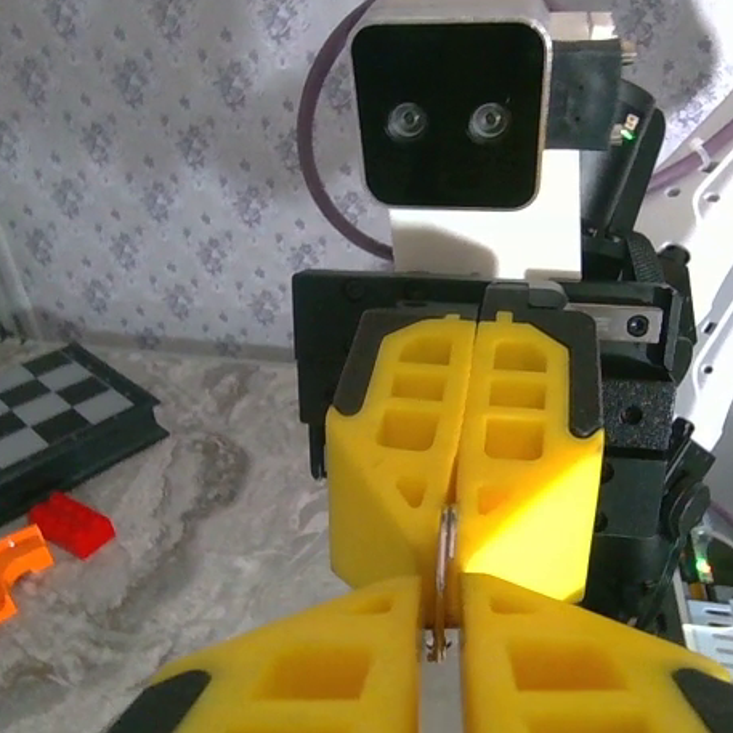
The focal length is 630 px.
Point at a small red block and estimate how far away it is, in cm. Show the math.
Position in the image: (66, 522)
Edges: (60, 545), (82, 505)
Apparent size = sqrt((82 - 60)^2 + (545 - 505)^2) = 46 px
Real size: about 3.4 cm
Depth = focal length * real size / apparent size = 630 * 3.4 / 46 = 46.6 cm
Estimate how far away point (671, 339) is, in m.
0.164
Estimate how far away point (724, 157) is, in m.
0.311
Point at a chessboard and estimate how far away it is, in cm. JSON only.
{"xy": [39, 425], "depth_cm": 56.8}
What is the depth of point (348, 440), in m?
0.111
